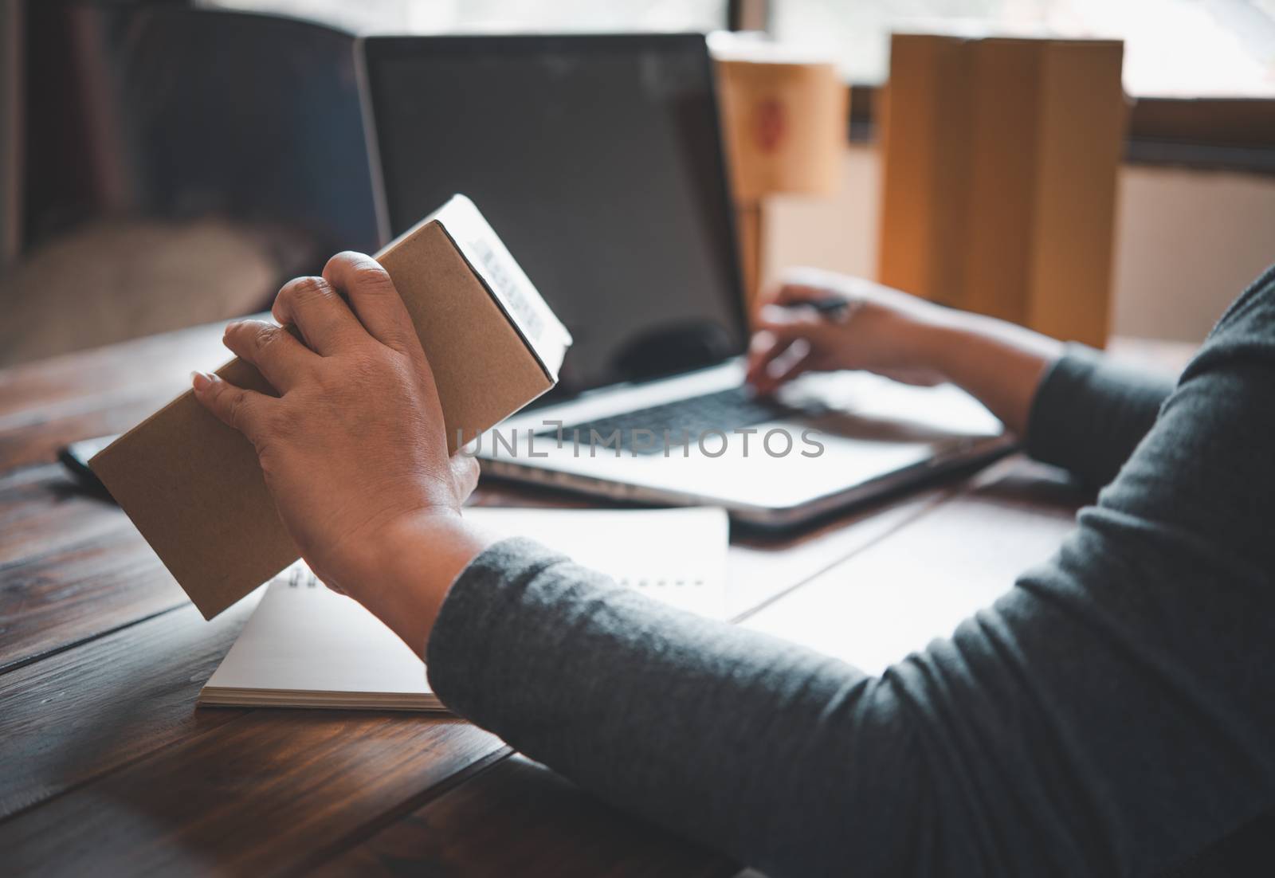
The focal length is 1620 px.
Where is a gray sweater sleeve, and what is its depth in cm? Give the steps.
Position in the image: (1093, 413)
Opposite edges: (1033, 456), (1147, 372)
Span in the image = √((1147 - 1033)² + (456 - 372)²) = 142 px
True span ≈ 7.8 cm
Depth = focal length · true span / span in the image = 1620 · 7.8 / 142 = 89.0 cm
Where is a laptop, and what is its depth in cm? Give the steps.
Position in the image: (639, 280)
Opposite edges: (420, 40), (843, 503)
Span in the image = √((843 - 420)² + (503 - 40)²) = 627 px
True span ≈ 39.7 cm
Depth = focal length · true span / span in the image = 1620 · 39.7 / 627 = 102.6 cm
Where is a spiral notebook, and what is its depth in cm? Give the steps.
Position in the image: (386, 672)
Opposite edges: (199, 695), (727, 527)
Span in the image = √((727 - 199)² + (695 - 527)²) = 554 px
True span ≈ 24.7 cm
Depth = focal length · true span / span in the image = 1620 · 24.7 / 554 = 72.2 cm
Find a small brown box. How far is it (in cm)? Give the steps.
Position in the image: (223, 470)
Opposite edges: (143, 535), (526, 280)
Span in the image = √((526 - 143)² + (535 - 280)²) = 460 px
True span ≈ 19.8 cm
Depth = focal length · true span / span in the image = 1620 · 19.8 / 460 = 69.7 cm
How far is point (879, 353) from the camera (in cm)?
102.1
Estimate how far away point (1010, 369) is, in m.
0.941
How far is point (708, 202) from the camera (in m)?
1.121
